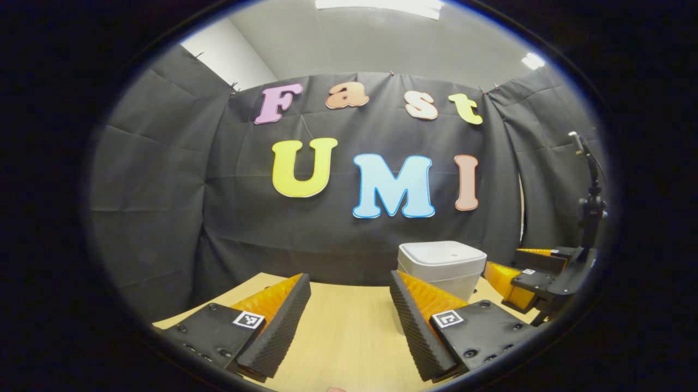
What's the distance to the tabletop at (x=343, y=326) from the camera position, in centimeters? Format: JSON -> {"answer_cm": 42.7}
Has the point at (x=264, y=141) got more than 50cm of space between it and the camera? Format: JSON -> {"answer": true}
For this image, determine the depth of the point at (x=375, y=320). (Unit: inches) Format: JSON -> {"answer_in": 18.1}
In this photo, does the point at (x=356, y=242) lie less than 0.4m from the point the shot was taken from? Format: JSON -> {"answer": false}
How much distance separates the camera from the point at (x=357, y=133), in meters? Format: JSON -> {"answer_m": 0.794}
